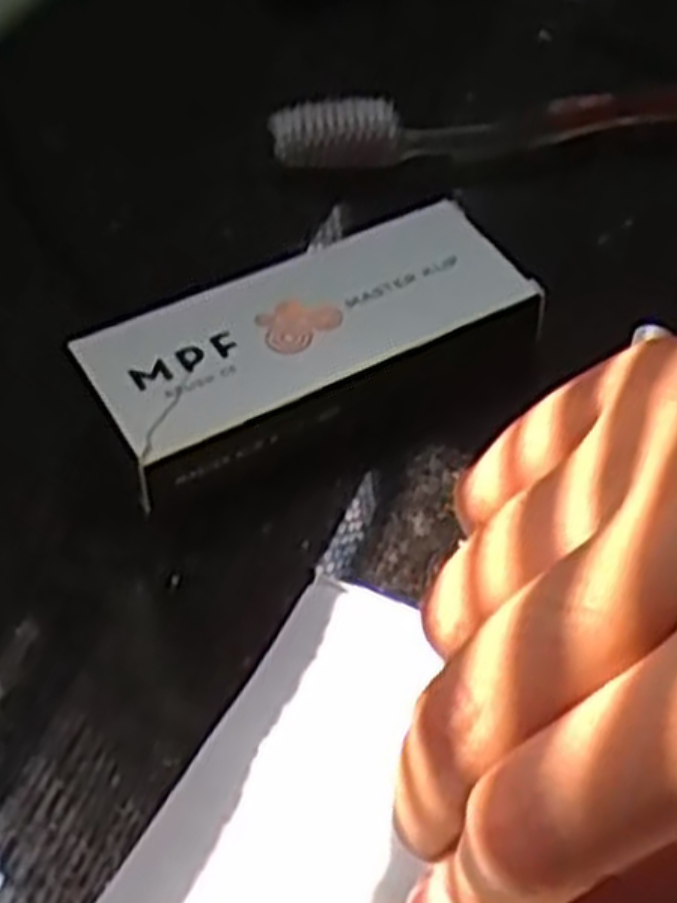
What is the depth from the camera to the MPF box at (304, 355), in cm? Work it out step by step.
Edge pixels: (123, 439), (539, 282)
Real size across the view: about 10.5 cm
Size in the image = sqrt((539 - 123)^2 + (439 - 282)^2) = 445 px
Focal length: about 1200 px
Depth = focal length * real size / size in the image = 1200 * 10.5 / 445 = 28.3 cm
